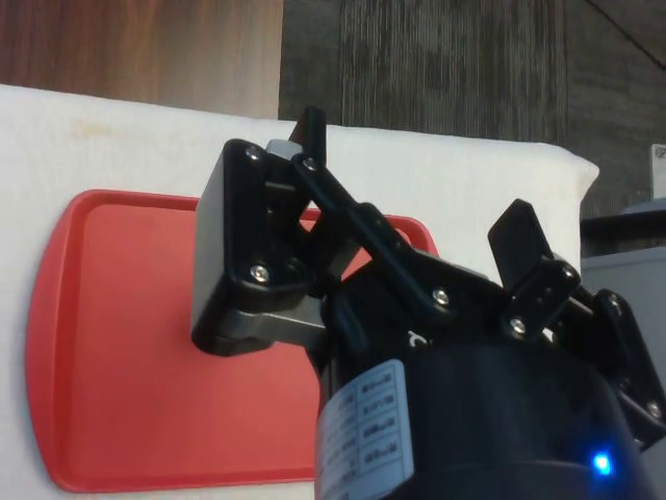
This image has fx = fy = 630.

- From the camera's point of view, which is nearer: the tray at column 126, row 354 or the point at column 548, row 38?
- the tray at column 126, row 354
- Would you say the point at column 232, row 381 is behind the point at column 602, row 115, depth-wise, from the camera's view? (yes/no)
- no
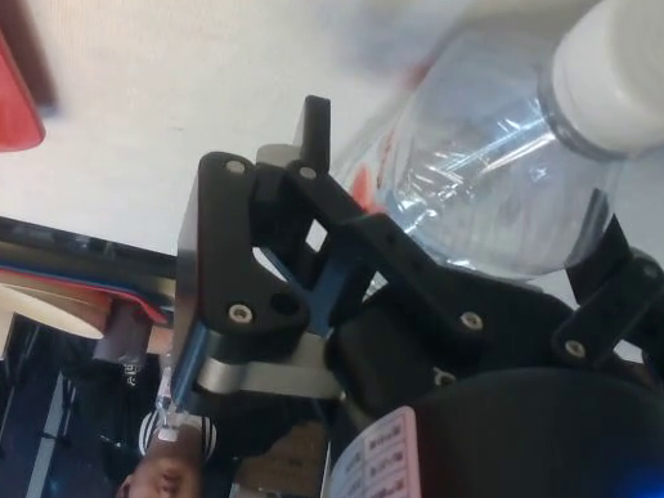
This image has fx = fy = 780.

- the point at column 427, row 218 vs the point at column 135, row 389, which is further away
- the point at column 135, row 389
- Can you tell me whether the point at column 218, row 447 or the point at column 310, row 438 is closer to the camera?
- the point at column 218, row 447
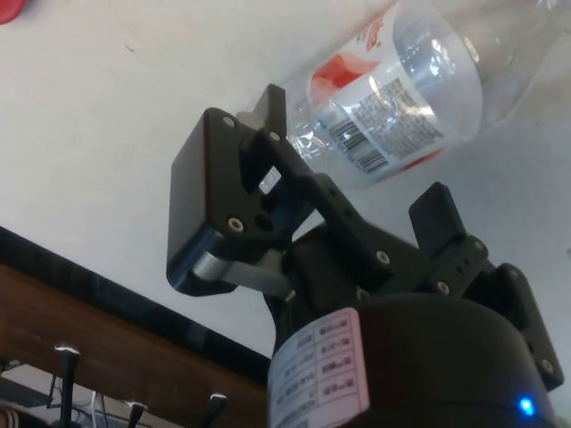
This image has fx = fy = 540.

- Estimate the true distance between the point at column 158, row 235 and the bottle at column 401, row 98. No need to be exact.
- about 30 cm
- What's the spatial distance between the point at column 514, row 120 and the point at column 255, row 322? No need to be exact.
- about 35 cm
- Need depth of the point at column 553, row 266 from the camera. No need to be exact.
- about 38 cm
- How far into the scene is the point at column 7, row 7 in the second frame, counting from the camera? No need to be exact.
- about 27 cm
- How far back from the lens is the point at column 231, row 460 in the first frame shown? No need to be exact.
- about 59 cm
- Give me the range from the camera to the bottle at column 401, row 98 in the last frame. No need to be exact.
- about 21 cm
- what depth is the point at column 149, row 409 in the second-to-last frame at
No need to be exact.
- about 188 cm
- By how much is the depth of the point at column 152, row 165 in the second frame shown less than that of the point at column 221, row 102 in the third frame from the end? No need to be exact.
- 24 cm
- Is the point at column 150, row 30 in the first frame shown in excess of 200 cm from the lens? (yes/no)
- no
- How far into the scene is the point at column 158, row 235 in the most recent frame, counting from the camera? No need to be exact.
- about 46 cm
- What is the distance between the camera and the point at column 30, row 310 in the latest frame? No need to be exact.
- about 78 cm
